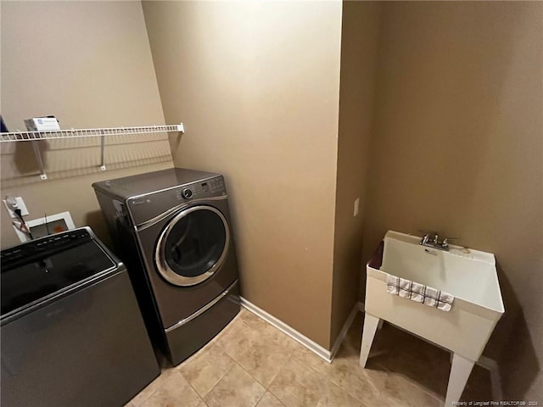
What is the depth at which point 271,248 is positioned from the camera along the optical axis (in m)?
1.49

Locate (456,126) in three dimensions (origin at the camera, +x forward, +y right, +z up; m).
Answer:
(1.14, 0.90, 0.38)

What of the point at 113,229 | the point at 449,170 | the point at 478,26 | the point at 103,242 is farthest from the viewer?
the point at 103,242

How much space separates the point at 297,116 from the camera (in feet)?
3.58

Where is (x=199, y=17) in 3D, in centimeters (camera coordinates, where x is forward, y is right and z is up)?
(131, -40, 105)

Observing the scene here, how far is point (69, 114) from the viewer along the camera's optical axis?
1442 mm

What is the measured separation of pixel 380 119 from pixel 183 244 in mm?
1381

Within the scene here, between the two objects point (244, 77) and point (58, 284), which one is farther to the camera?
point (244, 77)

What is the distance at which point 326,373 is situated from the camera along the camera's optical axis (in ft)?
4.61

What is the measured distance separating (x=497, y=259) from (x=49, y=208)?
2.57m

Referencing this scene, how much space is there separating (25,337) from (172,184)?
831mm

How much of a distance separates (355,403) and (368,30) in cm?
189

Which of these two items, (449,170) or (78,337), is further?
(449,170)

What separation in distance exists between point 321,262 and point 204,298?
0.81 metres

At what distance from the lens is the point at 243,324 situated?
5.84ft

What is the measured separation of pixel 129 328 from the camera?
119 centimetres

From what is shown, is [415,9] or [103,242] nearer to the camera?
[415,9]

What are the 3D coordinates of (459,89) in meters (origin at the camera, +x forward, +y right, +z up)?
(1.09, 0.88, 0.53)

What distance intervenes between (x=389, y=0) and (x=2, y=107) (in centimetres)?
206

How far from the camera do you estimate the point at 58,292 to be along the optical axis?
0.94 metres

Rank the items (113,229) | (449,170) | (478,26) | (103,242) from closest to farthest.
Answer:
(478,26) → (449,170) → (113,229) → (103,242)

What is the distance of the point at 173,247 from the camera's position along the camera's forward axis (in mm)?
1365

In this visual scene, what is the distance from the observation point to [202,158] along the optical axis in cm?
168
